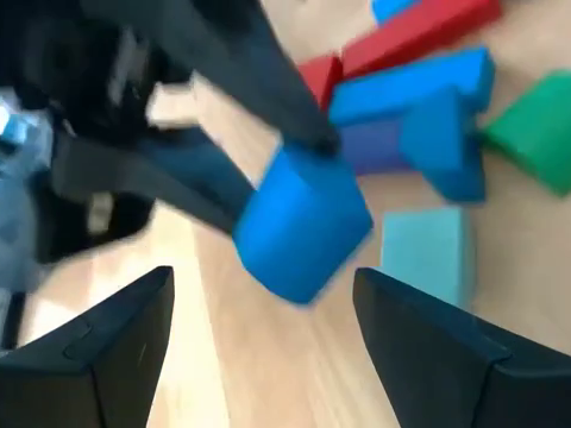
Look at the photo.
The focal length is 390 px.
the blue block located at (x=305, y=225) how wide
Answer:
Approximately 3.0 cm.
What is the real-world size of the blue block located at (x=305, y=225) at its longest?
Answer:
Approximately 4.2 cm.
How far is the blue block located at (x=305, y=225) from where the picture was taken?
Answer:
Approximately 9.7 cm.
